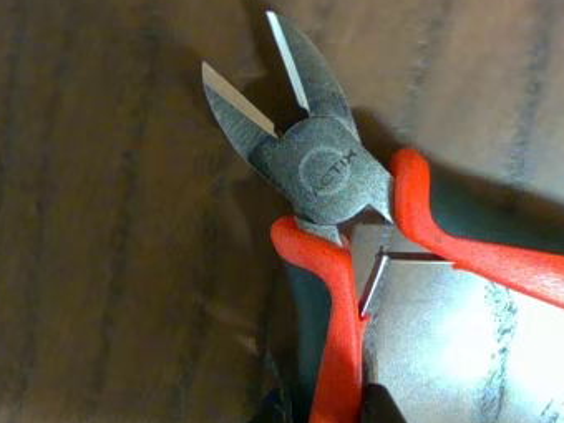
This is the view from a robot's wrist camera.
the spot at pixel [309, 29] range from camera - 0.079 m.
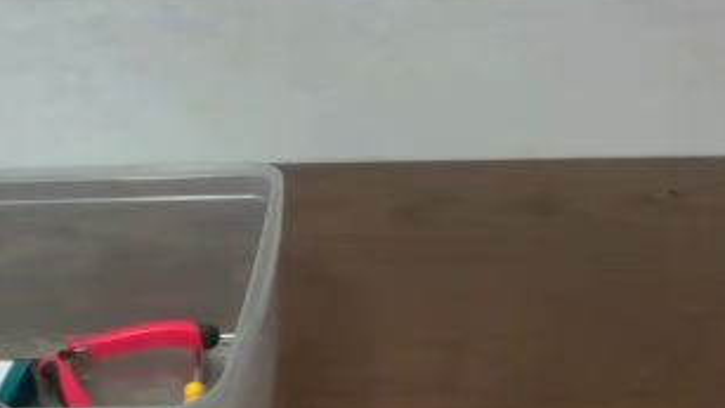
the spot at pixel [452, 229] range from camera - 0.519 m.
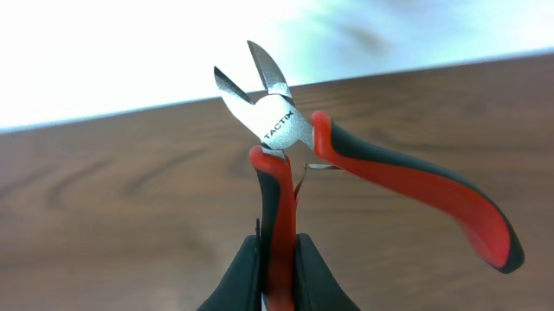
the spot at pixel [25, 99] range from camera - 0.390 m.
